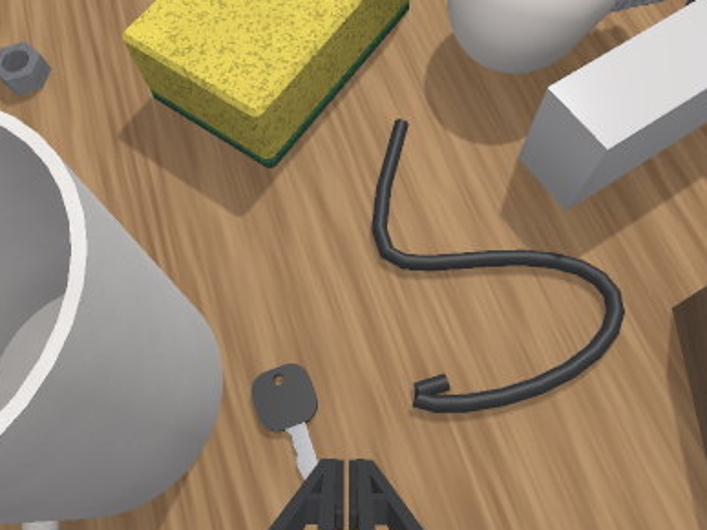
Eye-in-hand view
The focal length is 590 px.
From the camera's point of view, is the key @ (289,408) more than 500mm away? No.
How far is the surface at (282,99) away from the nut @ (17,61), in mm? 138
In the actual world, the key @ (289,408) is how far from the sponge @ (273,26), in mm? 142
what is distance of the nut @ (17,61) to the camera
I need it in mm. 264
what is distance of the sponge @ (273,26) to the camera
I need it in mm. 223
